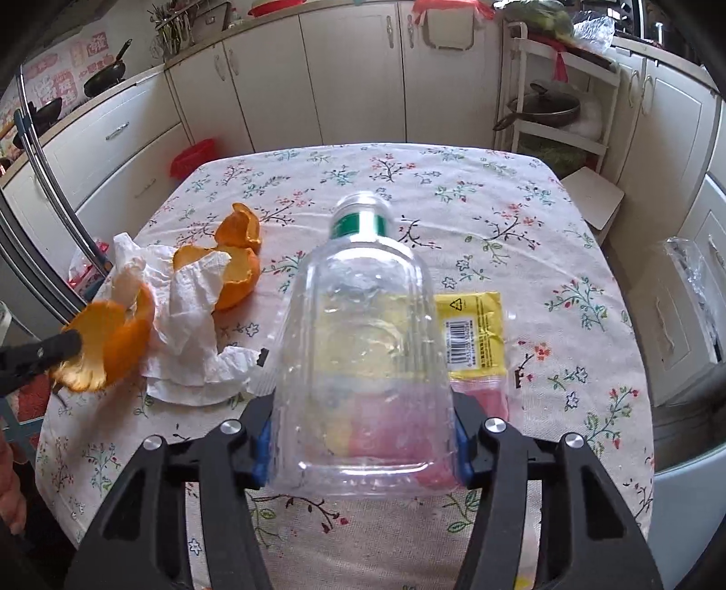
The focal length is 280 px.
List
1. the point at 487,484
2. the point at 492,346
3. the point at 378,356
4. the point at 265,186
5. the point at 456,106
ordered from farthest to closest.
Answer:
the point at 456,106 > the point at 265,186 > the point at 492,346 > the point at 378,356 > the point at 487,484

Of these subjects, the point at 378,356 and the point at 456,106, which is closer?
the point at 378,356

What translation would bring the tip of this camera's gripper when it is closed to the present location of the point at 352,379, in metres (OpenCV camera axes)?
(-0.004, -0.015, -0.051)

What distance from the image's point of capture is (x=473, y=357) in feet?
0.436

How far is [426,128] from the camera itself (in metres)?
0.937

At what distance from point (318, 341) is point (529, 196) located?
24.4 cm

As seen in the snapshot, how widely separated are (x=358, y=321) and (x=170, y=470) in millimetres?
77

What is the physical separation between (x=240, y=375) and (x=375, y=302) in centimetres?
9.6

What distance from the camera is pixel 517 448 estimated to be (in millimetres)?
62

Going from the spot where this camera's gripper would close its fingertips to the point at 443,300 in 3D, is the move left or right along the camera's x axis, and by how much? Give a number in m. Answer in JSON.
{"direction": "right", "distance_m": 0.045}

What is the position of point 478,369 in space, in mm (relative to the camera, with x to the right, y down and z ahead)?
(57, 32, 128)

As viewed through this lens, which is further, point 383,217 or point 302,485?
point 383,217

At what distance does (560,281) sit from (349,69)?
109.4 centimetres

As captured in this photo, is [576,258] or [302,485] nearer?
[302,485]

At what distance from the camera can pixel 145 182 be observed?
0.894 m

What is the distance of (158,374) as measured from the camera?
0.144 metres

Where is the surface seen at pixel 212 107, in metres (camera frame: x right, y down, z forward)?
(-0.722, -0.941, 0.942)

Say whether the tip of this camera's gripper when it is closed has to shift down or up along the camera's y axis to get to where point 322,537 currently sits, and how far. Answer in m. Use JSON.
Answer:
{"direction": "down", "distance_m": 0.067}

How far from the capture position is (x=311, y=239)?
207 mm

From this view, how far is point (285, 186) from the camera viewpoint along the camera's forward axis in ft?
0.863

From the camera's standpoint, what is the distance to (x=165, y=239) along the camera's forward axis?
241mm

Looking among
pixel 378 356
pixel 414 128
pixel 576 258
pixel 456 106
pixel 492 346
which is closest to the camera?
pixel 378 356

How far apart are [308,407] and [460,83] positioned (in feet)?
3.703

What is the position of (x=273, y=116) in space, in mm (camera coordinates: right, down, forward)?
(-398, -836, 991)

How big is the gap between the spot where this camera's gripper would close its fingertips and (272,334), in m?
0.065

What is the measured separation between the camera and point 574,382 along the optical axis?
0.117 m

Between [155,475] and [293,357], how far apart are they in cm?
5.7
